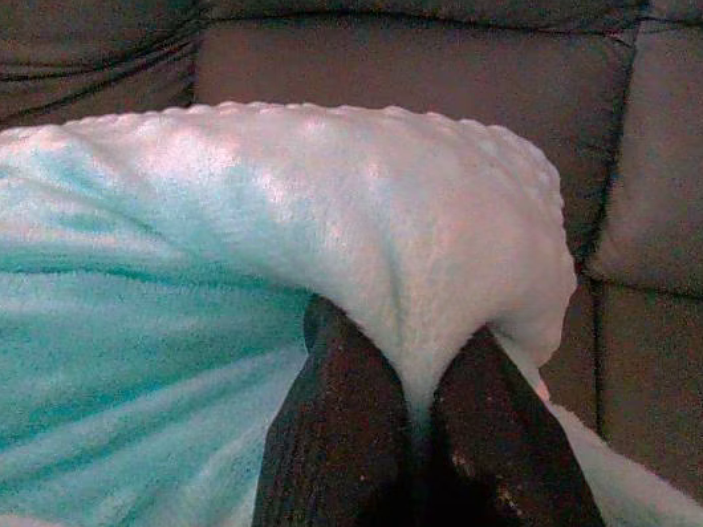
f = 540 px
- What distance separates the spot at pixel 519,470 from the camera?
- about 6 cm
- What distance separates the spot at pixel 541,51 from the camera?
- about 56 cm
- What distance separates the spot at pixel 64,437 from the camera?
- about 10 cm
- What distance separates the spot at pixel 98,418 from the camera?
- about 10 cm
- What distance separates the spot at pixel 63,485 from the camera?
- about 9 cm
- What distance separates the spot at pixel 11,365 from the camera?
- about 10 cm
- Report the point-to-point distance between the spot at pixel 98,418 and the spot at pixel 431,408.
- about 6 cm
